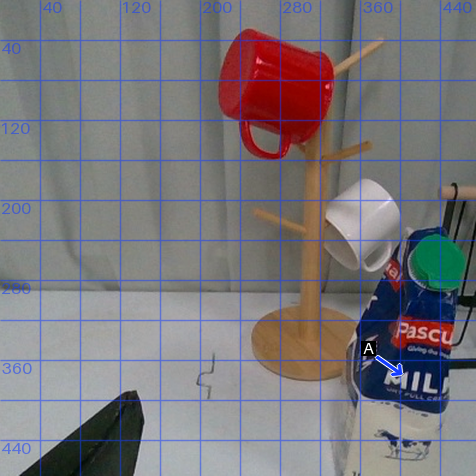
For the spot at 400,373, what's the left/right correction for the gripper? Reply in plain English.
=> I'd say 6.1 cm to the right.
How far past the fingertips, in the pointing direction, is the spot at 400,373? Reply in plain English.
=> About 15.2 cm, forward only.
